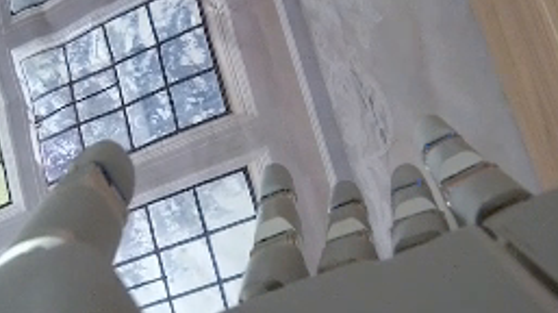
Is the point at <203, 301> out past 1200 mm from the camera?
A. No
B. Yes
A. No
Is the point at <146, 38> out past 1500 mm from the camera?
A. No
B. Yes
A. No
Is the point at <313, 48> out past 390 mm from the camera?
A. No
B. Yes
B. Yes
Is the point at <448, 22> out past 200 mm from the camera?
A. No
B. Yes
B. Yes
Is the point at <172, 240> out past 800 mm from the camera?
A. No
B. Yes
A. No
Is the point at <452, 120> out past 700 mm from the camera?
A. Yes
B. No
B. No
